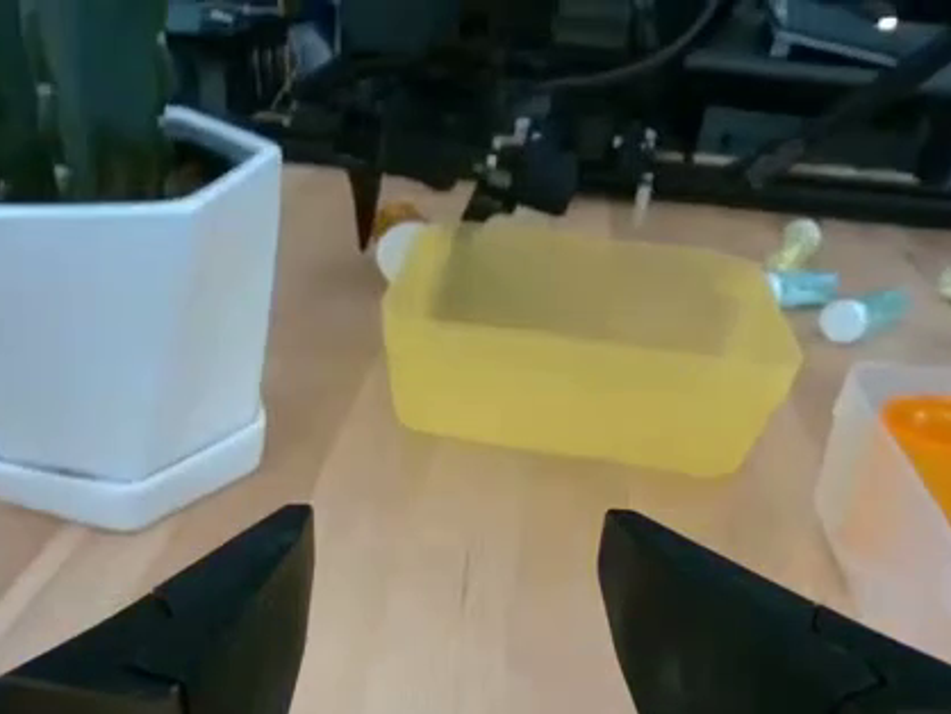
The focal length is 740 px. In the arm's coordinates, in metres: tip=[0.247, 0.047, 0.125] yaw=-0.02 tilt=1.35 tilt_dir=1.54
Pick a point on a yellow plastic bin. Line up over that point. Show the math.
Yellow plastic bin: pixel (585, 349)
Going straight down, the gripper lands: below the picture
Offset right in the picture ≈ 0.078 m
Offset up in the picture ≈ 0.205 m
Picture right, in the arm's axes = (cos(yaw), sin(yaw)) = (cos(-0.02), sin(-0.02)) = (1.000, -0.020)
Picture up, in the arm's axes = (-sin(yaw), cos(yaw)) = (0.020, 1.000)
Move = offset right · picture right + offset up · picture up = 0.078 · (1.000, -0.020) + 0.205 · (0.020, 1.000) = (0.082, 0.203) m
New position = tip + move = (0.247, 0.047) + (0.082, 0.203) = (0.329, 0.250) m
Distance to move = √(0.082² + 0.203²) = 0.219 m
Already lined up (within 0.02 m)? 0.219 ≥ 0.02, so no
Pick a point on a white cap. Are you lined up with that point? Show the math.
White cap: pixel (845, 317)
Going straight down, the gripper lands: below the picture
Offset right in the picture ≈ 0.278 m
Offset up in the picture ≈ 0.338 m
Picture right, in the arm's axes = (cos(yaw), sin(yaw)) = (cos(-0.02), sin(-0.02)) = (1.000, -0.020)
Picture up, in the arm's axes = (-sin(yaw), cos(yaw)) = (0.020, 1.000)
Move = offset right · picture right + offset up · picture up = 0.278 · (1.000, -0.020) + 0.338 · (0.020, 1.000) = (0.285, 0.332) m
New position = tip + move = (0.247, 0.047) + (0.285, 0.332) = (0.532, 0.379) m
Distance to move = √(0.285² + 0.332²) = 0.438 m
Lined up (within 0.02 m)? 0.438 ≥ 0.02, so no
